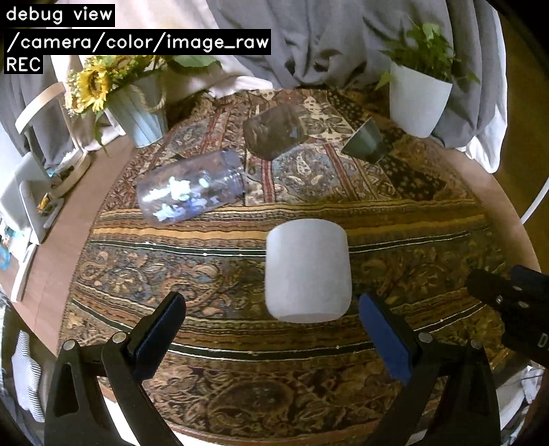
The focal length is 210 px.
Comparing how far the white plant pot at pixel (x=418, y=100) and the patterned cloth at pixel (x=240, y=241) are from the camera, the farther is the white plant pot.
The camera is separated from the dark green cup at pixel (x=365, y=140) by 25.6 cm.
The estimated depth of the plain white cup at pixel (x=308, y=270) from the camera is 13.7 cm.
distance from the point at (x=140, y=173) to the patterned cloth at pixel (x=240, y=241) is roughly 27.0 cm
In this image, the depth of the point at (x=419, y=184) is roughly 25.8 cm.
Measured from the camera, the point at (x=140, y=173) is 33.2 cm away.
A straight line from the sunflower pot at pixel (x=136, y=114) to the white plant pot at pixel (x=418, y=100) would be 57.2 cm long.
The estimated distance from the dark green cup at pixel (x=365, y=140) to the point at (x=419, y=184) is 11.0 cm.
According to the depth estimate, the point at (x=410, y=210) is 23.1 cm from the camera.
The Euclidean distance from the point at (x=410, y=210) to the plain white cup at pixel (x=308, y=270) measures 19.0 cm.
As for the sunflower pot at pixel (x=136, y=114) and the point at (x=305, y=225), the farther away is the sunflower pot at pixel (x=136, y=114).
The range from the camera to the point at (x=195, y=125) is 42.3 cm.
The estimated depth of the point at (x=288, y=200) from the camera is 25.4 cm.
